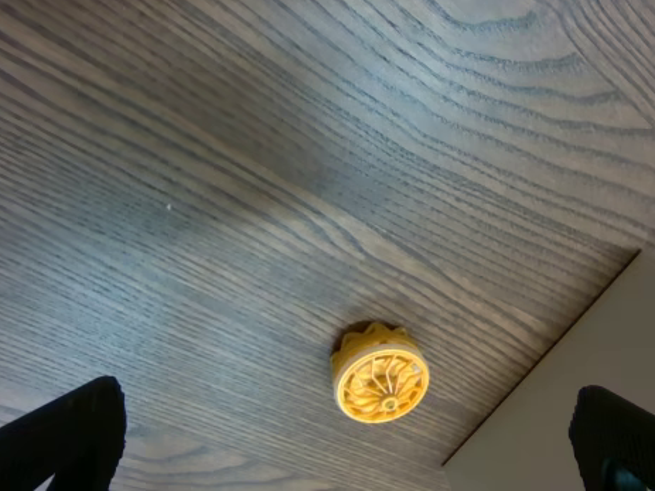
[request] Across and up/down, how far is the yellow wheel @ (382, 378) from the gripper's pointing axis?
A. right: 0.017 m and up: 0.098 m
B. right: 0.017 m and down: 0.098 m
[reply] B.
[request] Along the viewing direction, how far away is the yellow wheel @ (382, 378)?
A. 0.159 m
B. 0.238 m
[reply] B.
